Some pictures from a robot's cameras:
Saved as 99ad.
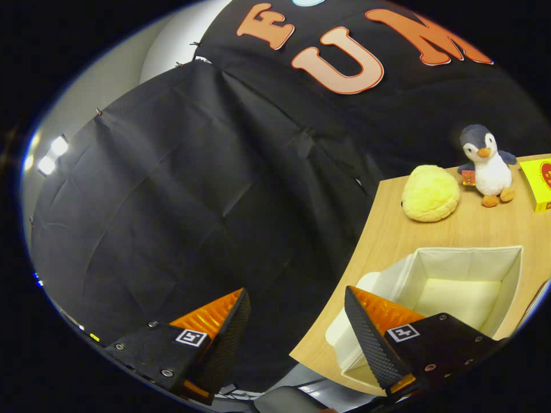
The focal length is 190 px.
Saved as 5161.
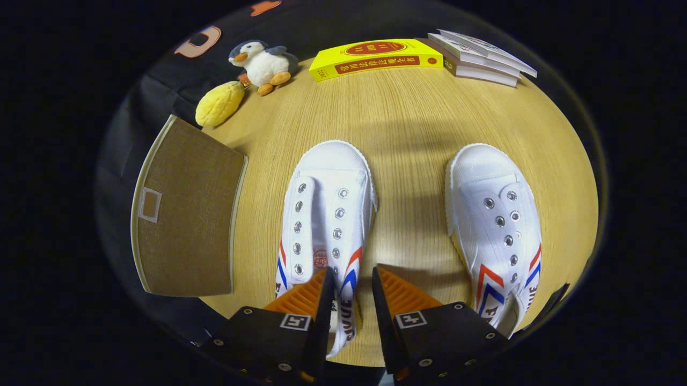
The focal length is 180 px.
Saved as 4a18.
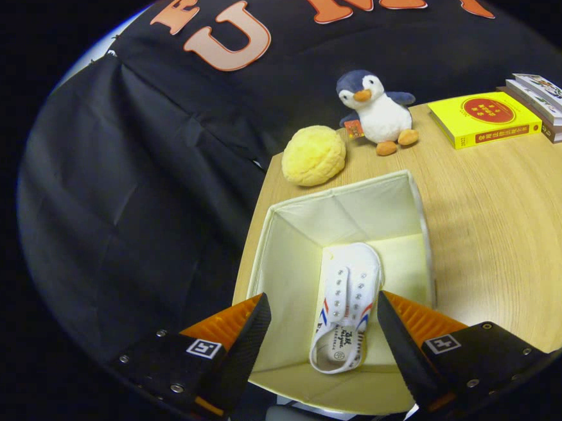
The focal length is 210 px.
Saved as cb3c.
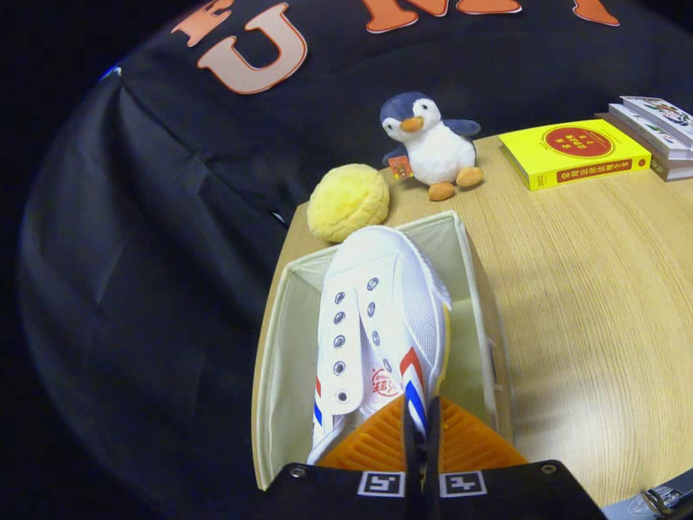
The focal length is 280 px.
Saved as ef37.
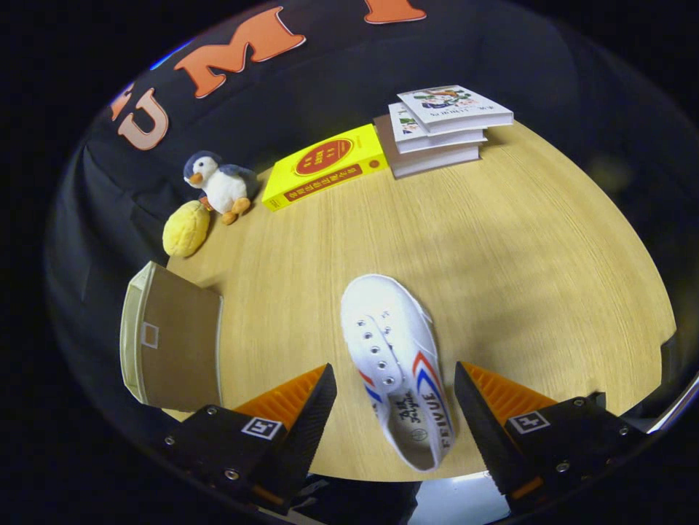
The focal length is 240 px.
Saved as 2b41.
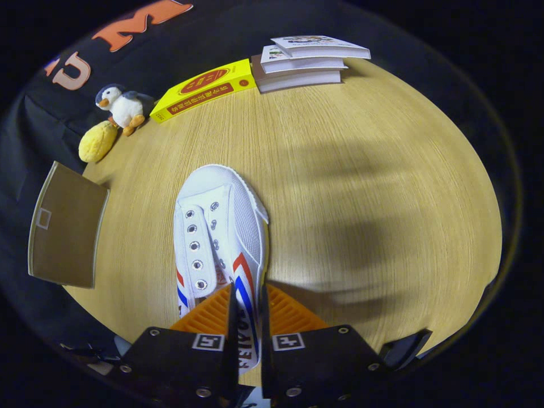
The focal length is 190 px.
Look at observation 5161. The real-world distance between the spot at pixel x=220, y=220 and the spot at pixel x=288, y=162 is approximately 14 centimeters.
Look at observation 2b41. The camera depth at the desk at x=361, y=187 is 17 centimeters.
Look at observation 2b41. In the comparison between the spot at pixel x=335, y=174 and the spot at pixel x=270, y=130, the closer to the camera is the spot at pixel x=335, y=174.
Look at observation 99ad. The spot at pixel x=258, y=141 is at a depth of 83 centimeters.
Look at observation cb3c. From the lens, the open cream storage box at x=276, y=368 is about 24 centimeters away.
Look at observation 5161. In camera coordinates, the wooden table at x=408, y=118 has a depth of 19 centimeters.
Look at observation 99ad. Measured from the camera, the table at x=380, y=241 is 49 centimeters away.
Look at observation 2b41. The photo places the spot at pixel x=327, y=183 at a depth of 18 centimeters.
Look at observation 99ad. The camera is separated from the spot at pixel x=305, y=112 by 77 centimeters.
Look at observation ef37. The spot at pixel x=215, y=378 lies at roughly 33 centimeters from the camera.
